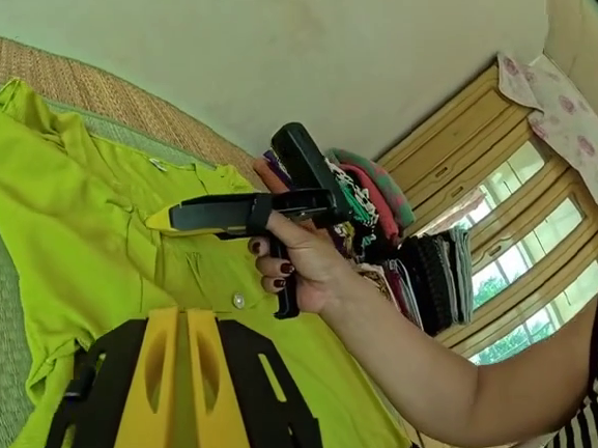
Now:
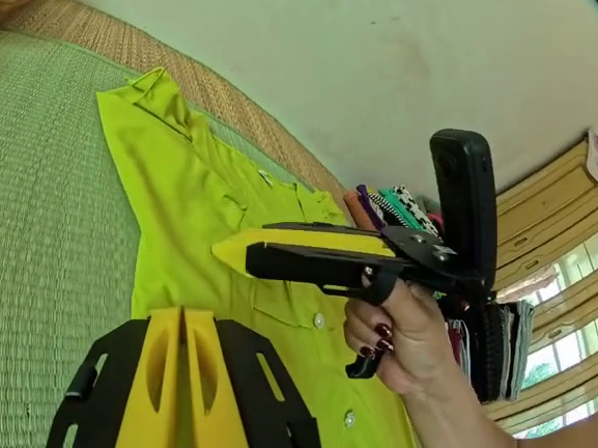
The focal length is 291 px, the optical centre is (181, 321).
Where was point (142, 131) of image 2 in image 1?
[7, 149]
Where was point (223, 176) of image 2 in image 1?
[105, 178]
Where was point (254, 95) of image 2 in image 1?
[141, 83]
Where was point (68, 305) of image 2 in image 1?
out of view
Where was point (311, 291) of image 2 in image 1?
[225, 272]
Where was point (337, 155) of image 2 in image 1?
[239, 126]
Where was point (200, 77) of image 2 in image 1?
[78, 75]
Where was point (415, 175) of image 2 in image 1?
[322, 130]
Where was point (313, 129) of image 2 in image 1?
[209, 105]
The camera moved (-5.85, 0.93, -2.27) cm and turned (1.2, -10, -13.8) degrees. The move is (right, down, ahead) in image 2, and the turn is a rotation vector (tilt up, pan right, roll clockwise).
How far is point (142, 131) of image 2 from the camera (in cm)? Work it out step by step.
Match in image 1: (7, 149)
Lens distortion: too large to triangulate
Estimated depth ≈ 34.5 cm
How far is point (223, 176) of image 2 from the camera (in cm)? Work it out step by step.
Match in image 1: (105, 178)
Lens distortion: too large to triangulate
Estimated depth ≈ 44.3 cm
